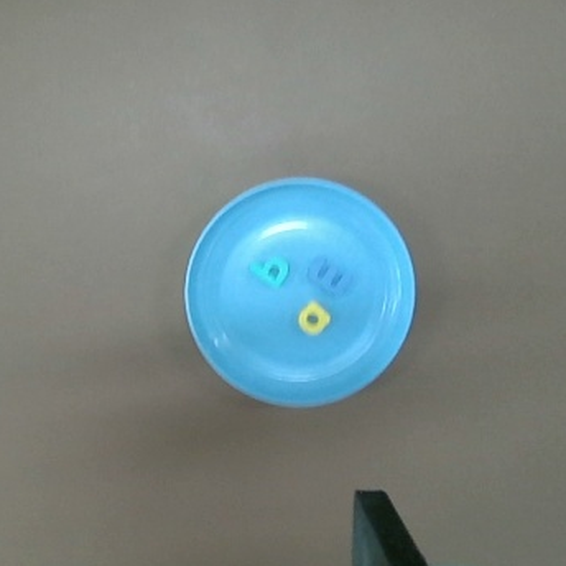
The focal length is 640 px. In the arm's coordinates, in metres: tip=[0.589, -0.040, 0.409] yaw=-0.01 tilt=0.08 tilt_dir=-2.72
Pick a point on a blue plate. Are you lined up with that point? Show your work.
Blue plate: pixel (298, 285)
Going straight down, the gripper lands at: (230, 277)
Gap right in the image ≈ 0.060 m
Gap up in the image ≈ -0.007 m
Image right, in the arm's axes = (cos(yaw), sin(yaw)) = (cos(-0.01), sin(-0.01)) = (1.000, -0.010)
Image up, in the arm's axes = (-sin(yaw), cos(yaw)) = (0.010, 1.000)
Move = gap right · image right + gap up · image up = 0.060 · (1.000, -0.010) + (-0.007) · (0.010, 1.000) = (0.060, -0.008) m
Goal = tip + move = (0.589, -0.040) + (0.060, -0.008) = (0.649, -0.048) m
Length of the move = √(0.060² + (-0.008)²) = 0.061 m
Lined up (within 0.02 m)? 0.061 ≥ 0.02, so no
